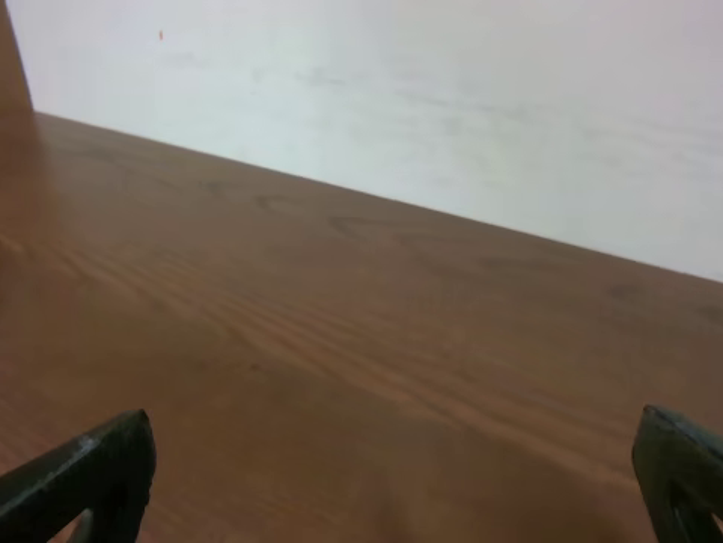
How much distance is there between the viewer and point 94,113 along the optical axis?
883 millimetres

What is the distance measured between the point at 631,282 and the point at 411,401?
1.044 ft

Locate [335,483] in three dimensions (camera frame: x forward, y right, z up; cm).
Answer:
(28.7, -1.5, -12.4)

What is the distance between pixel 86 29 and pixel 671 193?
0.89 metres

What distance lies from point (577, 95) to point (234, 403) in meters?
0.46

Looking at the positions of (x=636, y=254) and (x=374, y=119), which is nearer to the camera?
(x=636, y=254)

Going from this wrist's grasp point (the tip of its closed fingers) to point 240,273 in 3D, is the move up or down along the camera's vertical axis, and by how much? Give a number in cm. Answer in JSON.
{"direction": "up", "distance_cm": 3.2}

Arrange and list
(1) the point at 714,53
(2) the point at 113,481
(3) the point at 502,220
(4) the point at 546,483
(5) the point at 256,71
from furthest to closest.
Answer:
(5) the point at 256,71 > (3) the point at 502,220 > (1) the point at 714,53 > (4) the point at 546,483 > (2) the point at 113,481

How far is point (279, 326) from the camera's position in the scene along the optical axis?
0.41 meters

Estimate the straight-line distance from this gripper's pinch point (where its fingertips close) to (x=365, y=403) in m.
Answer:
0.26

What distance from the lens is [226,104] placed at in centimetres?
73.6

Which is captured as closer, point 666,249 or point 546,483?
point 546,483

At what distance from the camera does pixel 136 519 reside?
9.2cm

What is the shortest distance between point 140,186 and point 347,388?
1.503 feet

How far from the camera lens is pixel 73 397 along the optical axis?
335 millimetres

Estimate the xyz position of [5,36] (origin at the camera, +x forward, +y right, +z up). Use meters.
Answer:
(0.889, -0.625, 0.413)

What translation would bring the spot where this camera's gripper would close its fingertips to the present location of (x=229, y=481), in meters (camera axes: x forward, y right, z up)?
(0.190, -0.081, -0.086)

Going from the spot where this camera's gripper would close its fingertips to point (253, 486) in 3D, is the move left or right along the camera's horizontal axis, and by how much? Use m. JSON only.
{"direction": "left", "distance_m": 0.067}

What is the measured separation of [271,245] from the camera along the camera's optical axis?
21.18 inches

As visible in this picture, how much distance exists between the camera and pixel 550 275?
20.35 inches

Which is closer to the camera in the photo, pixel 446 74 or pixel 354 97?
pixel 446 74

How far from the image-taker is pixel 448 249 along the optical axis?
552 mm

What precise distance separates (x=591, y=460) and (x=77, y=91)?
967 millimetres

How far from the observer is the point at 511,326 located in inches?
17.04

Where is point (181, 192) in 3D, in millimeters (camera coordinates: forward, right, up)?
(648, -233, 103)

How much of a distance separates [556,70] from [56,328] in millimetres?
532

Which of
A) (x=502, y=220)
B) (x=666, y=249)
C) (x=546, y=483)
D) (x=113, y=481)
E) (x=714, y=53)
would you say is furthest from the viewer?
(x=502, y=220)
